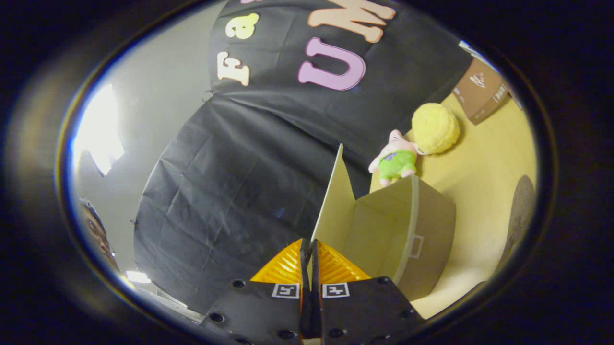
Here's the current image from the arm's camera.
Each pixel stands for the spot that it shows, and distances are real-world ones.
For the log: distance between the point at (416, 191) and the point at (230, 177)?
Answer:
Somewhere around 890 mm.
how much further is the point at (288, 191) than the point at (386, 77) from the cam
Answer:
Just about 364 mm.
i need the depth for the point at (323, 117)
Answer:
847 mm.
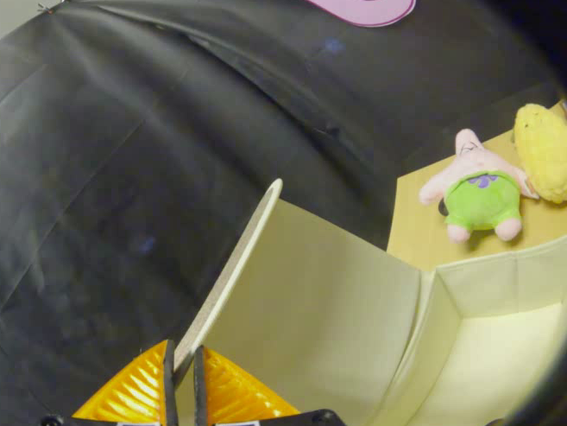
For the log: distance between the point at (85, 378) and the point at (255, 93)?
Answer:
Somewhere around 955 mm.
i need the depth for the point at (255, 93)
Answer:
733 mm.
